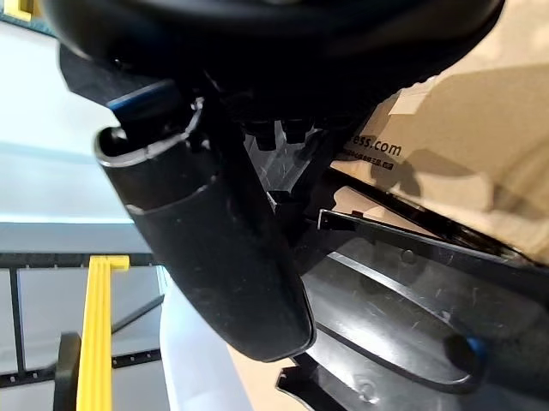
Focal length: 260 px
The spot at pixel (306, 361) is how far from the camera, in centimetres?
Close to 17.0 centimetres.
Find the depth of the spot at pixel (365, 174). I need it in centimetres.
Close to 16.0 centimetres.
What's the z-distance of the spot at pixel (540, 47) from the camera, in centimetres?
I'd say 10.2 centimetres.
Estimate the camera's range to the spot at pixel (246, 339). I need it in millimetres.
Approximately 83 millimetres.
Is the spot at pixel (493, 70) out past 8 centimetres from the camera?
Yep.
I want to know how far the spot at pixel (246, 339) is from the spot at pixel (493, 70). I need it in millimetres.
Straight line: 152 millimetres.
